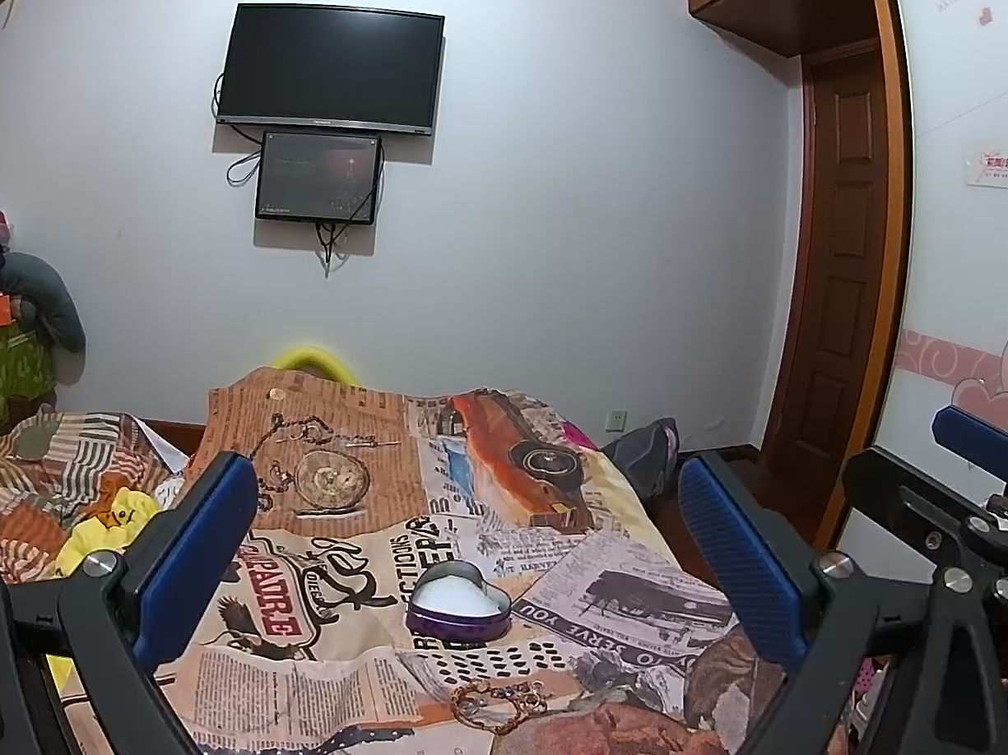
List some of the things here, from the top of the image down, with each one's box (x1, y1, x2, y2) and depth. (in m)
- black wall-mounted television: [217, 4, 444, 134], 1.458 m
- brown wooden door: [764, 49, 888, 507], 1.686 m
- small black monitor: [256, 131, 382, 225], 1.520 m
- dark backpack: [601, 418, 679, 503], 1.720 m
- yellow cloth: [55, 488, 160, 576], 0.619 m
- purple heart-shaped box: [406, 559, 511, 644], 0.413 m

